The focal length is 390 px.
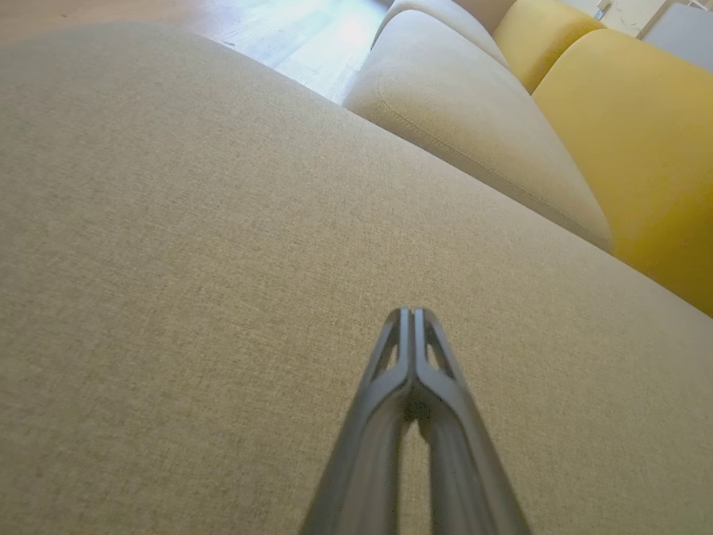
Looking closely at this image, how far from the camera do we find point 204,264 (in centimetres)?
20.2

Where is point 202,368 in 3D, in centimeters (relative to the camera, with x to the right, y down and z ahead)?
(-6.3, 4.2, 16.8)

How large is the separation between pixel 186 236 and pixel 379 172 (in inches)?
7.01

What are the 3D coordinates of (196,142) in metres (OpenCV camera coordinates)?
(-0.100, -0.079, 0.267)

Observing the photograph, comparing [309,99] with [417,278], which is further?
[309,99]

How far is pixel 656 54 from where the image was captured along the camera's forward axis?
96.2 cm

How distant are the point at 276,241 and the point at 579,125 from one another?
3.865 ft

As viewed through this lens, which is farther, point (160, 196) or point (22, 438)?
point (160, 196)

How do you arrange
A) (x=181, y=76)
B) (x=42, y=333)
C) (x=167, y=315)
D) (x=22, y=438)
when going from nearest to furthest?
(x=22, y=438) → (x=42, y=333) → (x=167, y=315) → (x=181, y=76)

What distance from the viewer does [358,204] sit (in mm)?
290

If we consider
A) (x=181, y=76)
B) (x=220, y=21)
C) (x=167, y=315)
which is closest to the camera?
(x=167, y=315)

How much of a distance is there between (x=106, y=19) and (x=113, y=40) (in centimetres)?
101.1

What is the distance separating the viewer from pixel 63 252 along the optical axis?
17.9 centimetres

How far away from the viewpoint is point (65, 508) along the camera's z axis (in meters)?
0.127

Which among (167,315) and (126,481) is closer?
(126,481)

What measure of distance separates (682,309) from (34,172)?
66.3cm

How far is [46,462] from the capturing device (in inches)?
5.22

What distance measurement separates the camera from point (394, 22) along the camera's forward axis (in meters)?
1.205

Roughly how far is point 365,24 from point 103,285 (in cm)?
270.7

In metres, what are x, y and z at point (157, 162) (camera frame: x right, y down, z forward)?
(-0.111, -0.059, 0.239)

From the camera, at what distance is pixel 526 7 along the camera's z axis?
204.5 centimetres

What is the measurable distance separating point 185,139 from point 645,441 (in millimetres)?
369

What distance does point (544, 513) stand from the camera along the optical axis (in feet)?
0.600
